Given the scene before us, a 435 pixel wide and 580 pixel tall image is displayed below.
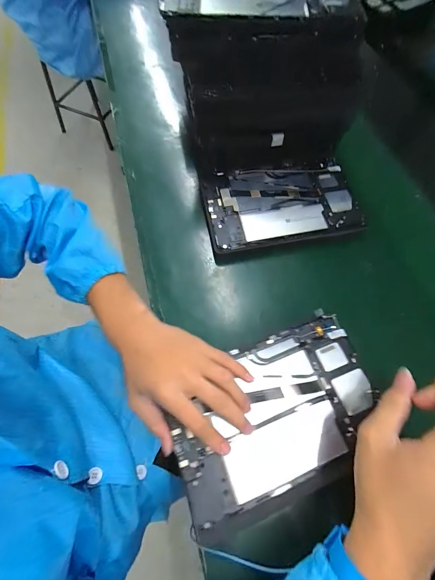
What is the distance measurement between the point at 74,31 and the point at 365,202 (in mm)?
1246

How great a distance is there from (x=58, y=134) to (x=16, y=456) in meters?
1.813

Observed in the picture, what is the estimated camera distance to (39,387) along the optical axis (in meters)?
0.327

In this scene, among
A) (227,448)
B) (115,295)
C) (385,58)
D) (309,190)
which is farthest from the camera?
(385,58)

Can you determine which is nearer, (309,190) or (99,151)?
(309,190)

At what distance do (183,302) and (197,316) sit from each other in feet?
0.094

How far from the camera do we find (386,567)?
0.681ft

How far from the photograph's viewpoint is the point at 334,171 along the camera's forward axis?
47.5 cm

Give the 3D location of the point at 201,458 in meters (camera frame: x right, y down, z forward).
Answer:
(-0.017, 0.177, 0.310)

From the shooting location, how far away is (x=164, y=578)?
2.577ft

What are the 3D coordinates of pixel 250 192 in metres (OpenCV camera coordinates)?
(0.054, -0.162, 0.454)

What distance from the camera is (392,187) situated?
0.536 m

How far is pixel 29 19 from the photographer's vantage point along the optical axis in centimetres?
97.5

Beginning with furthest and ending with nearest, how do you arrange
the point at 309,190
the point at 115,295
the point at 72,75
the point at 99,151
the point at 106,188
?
the point at 106,188 > the point at 99,151 > the point at 72,75 > the point at 309,190 > the point at 115,295

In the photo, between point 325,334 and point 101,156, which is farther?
point 101,156

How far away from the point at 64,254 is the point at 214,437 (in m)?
0.270

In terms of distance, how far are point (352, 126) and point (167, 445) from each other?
50.9 cm

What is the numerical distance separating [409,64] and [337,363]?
1031mm

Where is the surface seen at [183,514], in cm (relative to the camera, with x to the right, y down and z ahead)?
(-10.2, 66.5, 88.5)

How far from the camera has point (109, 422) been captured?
45.4cm

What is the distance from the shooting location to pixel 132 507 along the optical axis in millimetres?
458

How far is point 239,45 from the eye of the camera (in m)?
0.333

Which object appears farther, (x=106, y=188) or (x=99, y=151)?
(x=106, y=188)
